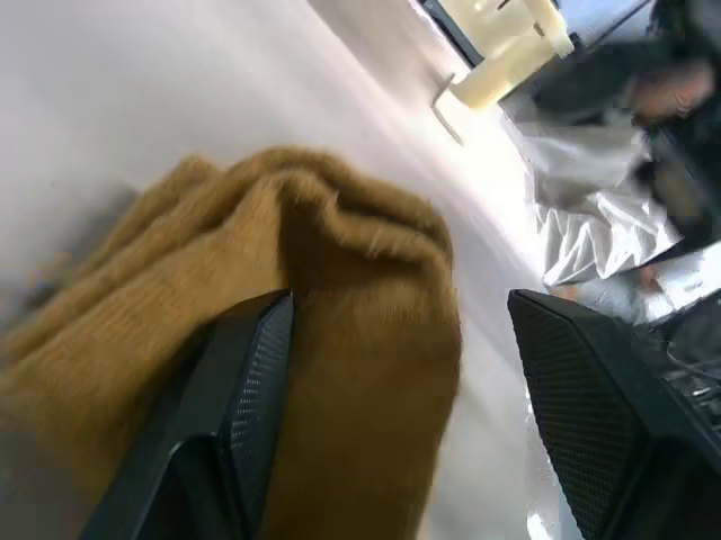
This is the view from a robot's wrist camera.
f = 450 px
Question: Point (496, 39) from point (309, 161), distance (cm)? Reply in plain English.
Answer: Straight-line distance, point (496, 39) to point (309, 161): 31.9 cm.

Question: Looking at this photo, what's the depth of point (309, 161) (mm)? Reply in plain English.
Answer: The distance between the lens and point (309, 161) is 101 mm.

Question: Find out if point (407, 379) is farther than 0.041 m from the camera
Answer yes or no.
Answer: yes

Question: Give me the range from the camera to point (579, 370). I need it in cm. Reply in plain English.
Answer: In camera coordinates, point (579, 370) has a depth of 6.9 cm.

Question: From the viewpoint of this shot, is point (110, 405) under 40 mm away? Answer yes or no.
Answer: no

